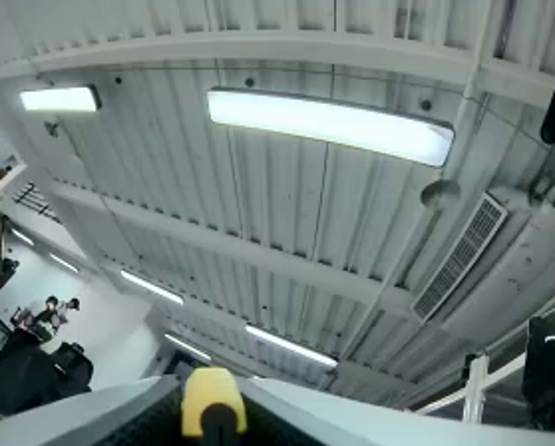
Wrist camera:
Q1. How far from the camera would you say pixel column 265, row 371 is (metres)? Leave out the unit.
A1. 6.01

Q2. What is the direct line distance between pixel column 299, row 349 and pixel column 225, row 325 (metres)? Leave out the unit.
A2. 1.69

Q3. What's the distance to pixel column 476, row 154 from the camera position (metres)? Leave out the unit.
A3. 1.63

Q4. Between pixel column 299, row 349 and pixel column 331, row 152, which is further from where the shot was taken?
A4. pixel column 299, row 349

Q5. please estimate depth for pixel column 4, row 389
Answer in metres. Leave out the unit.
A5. 1.15

